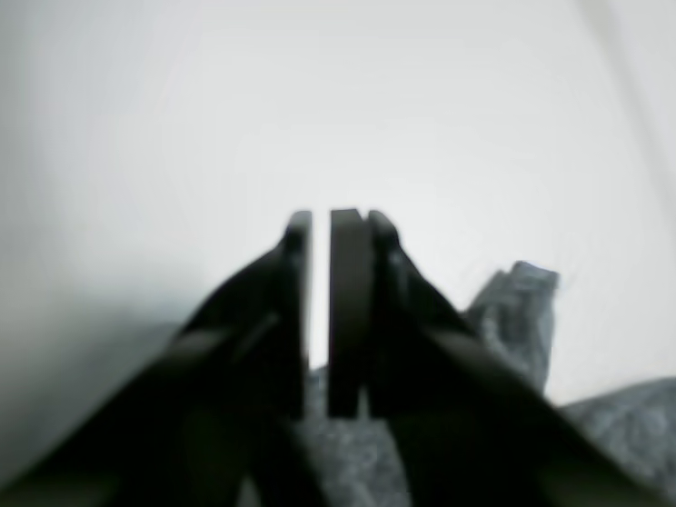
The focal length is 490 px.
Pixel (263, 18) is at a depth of 21.1 centimetres.
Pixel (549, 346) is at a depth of 20.4 centimetres.
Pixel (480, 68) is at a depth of 24.3 centimetres.
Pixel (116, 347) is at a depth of 15.2 centimetres.
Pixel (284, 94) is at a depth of 20.2 centimetres.
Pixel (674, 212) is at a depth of 25.5 centimetres.
